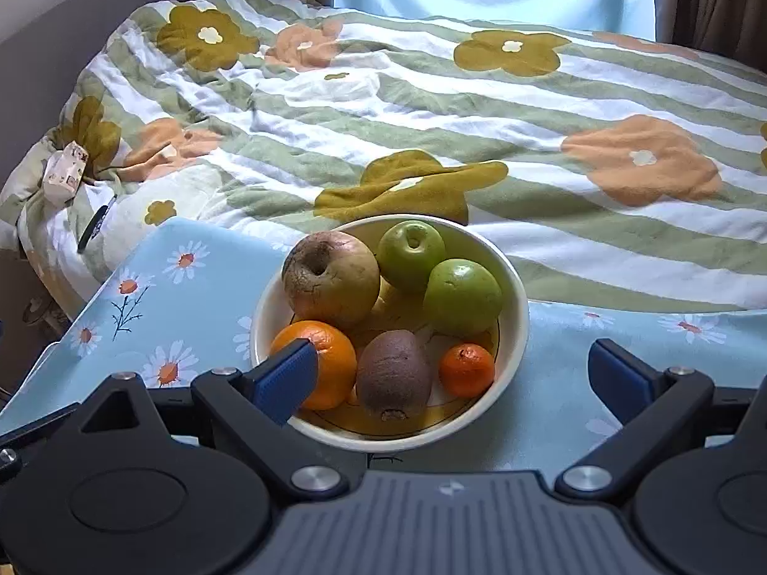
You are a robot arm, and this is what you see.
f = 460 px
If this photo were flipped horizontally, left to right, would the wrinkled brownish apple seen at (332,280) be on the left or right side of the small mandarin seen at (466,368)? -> right
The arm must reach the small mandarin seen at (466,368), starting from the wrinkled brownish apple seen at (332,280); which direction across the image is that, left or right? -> right
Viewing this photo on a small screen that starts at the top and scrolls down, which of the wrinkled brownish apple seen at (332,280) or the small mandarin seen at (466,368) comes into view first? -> the wrinkled brownish apple
